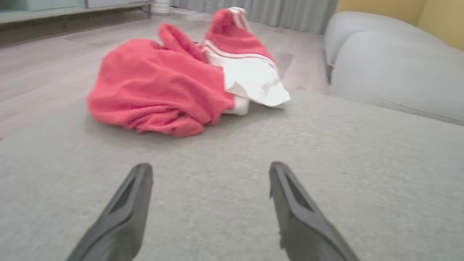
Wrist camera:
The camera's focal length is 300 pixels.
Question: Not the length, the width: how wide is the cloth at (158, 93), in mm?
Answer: It measures about 137 mm.

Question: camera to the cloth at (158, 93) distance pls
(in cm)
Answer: It's roughly 29.8 cm from the lens.

